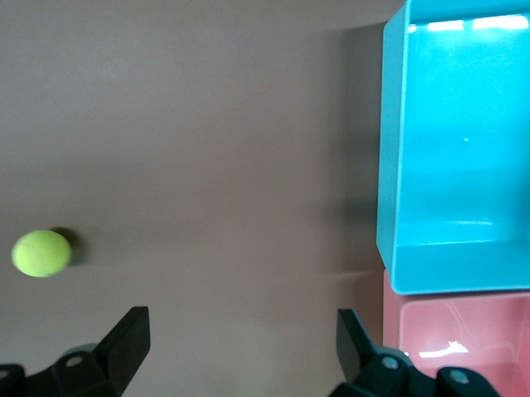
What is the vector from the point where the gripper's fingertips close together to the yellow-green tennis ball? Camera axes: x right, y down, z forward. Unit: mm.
(-297, 15, 269)
